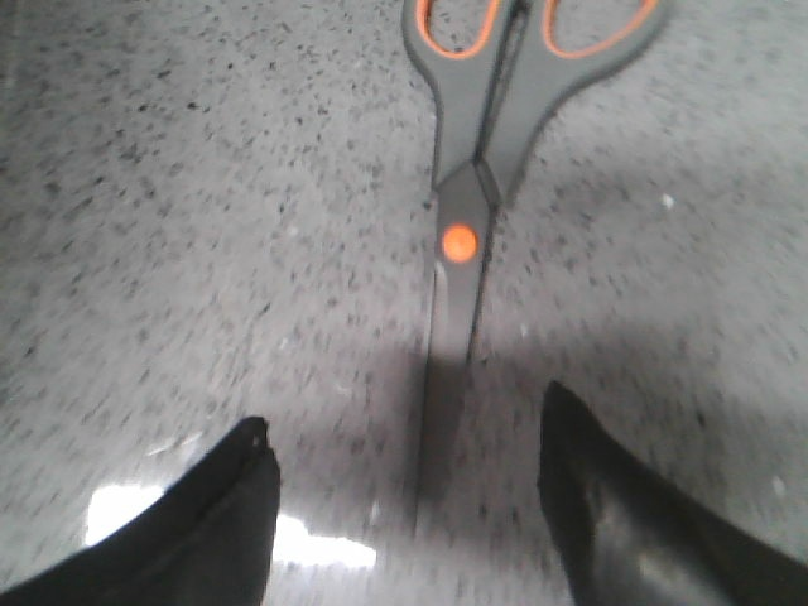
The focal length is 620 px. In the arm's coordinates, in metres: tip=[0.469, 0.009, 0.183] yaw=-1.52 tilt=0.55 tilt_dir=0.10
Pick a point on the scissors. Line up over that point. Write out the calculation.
Scissors: at (477, 190)
Going straight down, the gripper lands at: (422, 442)
Error right in the image: about 0.019 m
Error up in the image: about 0.070 m
Image right, in the arm's axes = (cos(yaw), sin(yaw)) = (cos(-1.52), sin(-1.52)) = (0.051, -0.999)
Image up, in the arm's axes = (-sin(yaw), cos(yaw)) = (0.999, 0.051)
Move = error right * image right + error up * image up = 0.019 * (0.051, -0.999) + 0.070 * (0.999, 0.051) = (0.071, -0.015) m
Goal = tip + move = (0.469, 0.009) + (0.071, -0.015) = (0.540, -0.006) m
Length of the move = sqrt(0.071^2 + (-0.015)^2) = 0.073 m
Lined up before the move (within 0.02 m)? 0.073 >= 0.02, so no
